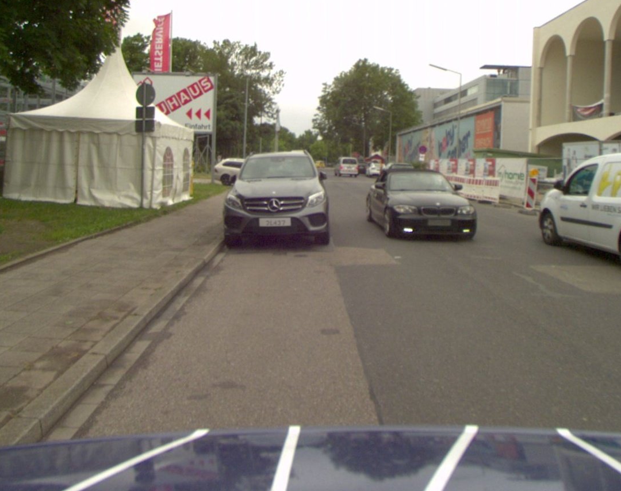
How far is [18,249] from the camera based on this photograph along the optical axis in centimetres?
848

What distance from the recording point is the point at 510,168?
2399 centimetres

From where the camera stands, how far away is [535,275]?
8.03 meters

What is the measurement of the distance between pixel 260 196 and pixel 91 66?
485cm

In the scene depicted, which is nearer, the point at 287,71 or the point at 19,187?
the point at 19,187

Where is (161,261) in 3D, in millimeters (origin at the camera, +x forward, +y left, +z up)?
(8310, 2360, -222)

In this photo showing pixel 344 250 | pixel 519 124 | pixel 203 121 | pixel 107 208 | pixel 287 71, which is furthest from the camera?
pixel 287 71

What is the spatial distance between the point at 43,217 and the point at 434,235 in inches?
335

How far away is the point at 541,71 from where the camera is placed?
120 ft

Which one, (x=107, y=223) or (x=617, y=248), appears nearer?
(x=617, y=248)

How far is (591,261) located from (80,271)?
27.3 ft

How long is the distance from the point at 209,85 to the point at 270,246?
16818mm

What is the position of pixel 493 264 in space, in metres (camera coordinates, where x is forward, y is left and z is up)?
(8.71, -2.95, -0.26)

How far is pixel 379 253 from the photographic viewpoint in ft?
31.0

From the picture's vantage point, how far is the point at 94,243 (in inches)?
362

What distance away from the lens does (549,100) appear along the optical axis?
121 feet

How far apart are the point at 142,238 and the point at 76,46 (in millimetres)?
3854

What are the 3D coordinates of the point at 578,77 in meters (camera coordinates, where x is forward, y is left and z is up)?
(36.78, -19.23, 12.09)

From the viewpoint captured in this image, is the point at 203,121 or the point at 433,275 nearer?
the point at 433,275

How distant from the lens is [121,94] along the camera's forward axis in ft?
47.3

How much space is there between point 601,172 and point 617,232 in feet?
4.01

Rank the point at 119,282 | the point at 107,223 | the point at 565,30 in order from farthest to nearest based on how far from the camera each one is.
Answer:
the point at 565,30 > the point at 107,223 > the point at 119,282

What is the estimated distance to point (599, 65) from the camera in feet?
120
